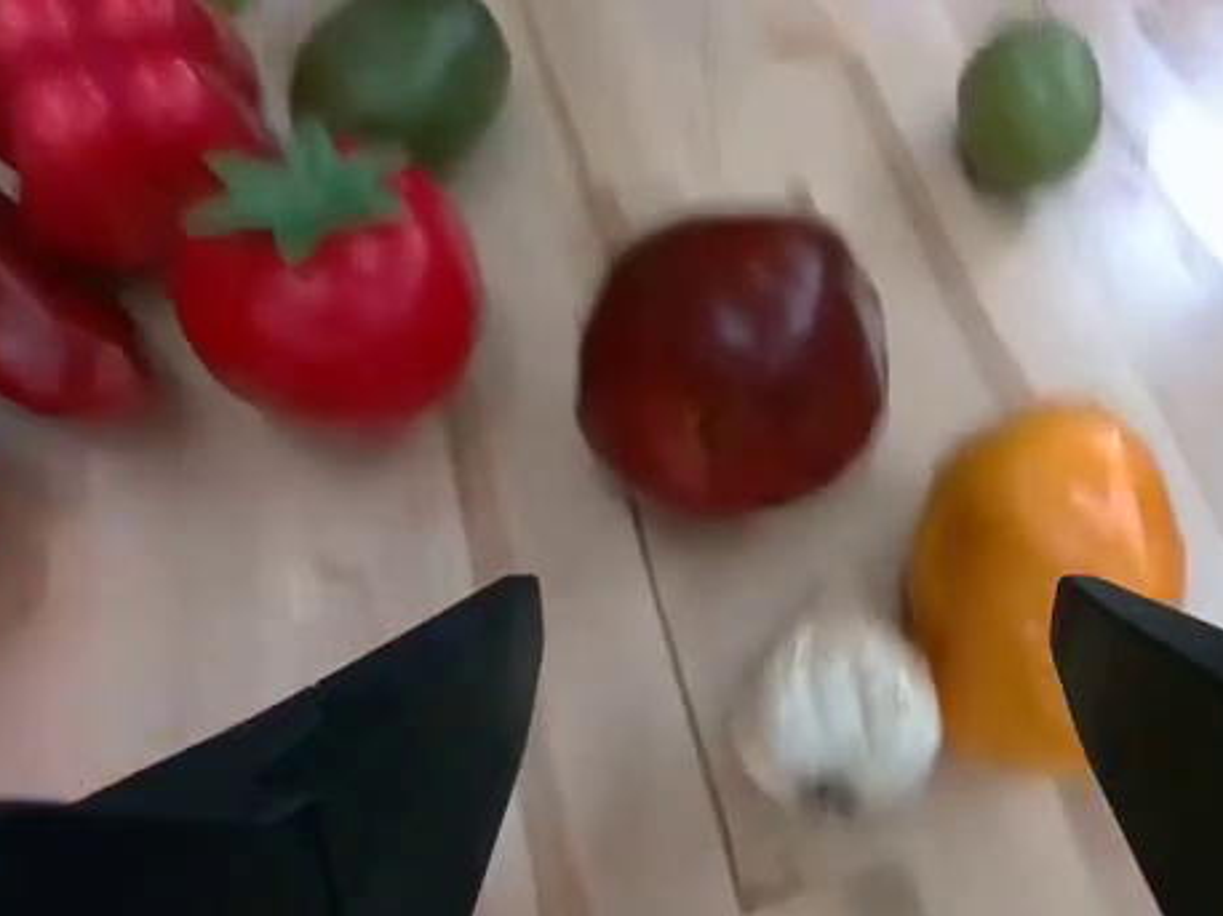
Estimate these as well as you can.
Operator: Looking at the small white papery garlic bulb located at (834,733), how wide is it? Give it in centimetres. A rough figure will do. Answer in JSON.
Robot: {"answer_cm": 4}
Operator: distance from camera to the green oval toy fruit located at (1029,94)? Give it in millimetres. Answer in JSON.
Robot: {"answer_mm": 281}
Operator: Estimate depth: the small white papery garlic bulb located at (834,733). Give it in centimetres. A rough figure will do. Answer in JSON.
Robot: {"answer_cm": 18}
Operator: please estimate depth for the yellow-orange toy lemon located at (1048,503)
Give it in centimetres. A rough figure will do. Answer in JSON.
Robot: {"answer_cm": 19}
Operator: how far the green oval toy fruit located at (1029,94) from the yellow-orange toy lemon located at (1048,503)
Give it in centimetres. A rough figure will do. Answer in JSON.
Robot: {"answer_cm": 16}
